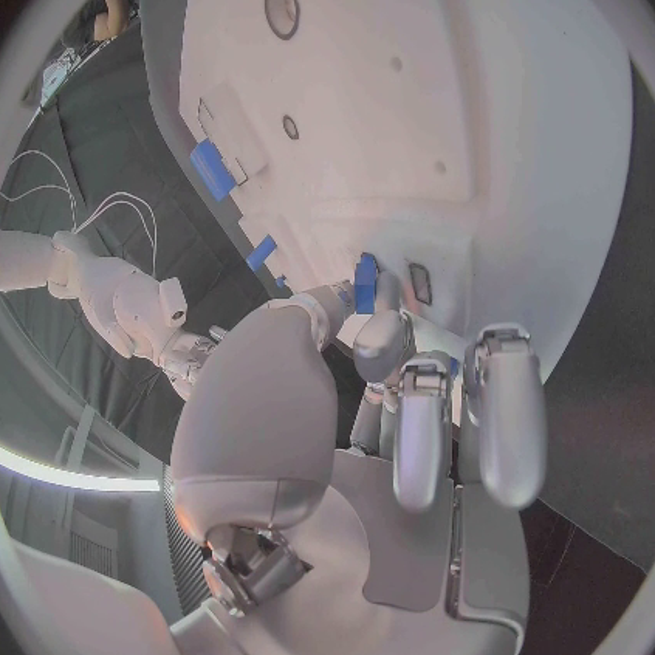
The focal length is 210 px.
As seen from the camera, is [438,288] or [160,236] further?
[160,236]

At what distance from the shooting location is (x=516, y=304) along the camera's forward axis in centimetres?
7.0

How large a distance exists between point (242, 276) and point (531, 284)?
3.923ft

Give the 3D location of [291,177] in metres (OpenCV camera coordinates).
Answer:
(-0.027, -0.086, 0.137)

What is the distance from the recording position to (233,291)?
108.0cm

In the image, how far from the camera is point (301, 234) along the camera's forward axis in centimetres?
19.6

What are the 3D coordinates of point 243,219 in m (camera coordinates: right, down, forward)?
(-0.127, -0.130, 0.290)

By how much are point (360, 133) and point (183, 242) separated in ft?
3.469

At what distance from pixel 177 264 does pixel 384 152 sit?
1.071m

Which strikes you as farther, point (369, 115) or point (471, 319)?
point (471, 319)

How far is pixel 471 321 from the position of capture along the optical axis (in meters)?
0.101

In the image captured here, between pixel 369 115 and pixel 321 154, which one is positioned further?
pixel 321 154

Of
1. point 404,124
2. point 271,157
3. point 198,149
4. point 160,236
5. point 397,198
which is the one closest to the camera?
point 404,124

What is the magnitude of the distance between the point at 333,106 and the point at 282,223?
0.139m

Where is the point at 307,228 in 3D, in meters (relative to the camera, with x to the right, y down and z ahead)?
(-0.018, -0.070, 0.177)

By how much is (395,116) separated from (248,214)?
0.270m

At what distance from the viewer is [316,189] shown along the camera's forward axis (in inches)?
4.79

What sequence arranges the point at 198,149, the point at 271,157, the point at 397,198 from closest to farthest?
the point at 397,198 < the point at 271,157 < the point at 198,149

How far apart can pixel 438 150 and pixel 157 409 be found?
4.630 feet

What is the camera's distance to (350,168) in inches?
3.50

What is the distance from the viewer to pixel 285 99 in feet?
0.277

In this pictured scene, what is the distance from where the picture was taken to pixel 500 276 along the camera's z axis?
0.228 ft

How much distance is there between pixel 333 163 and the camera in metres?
0.094
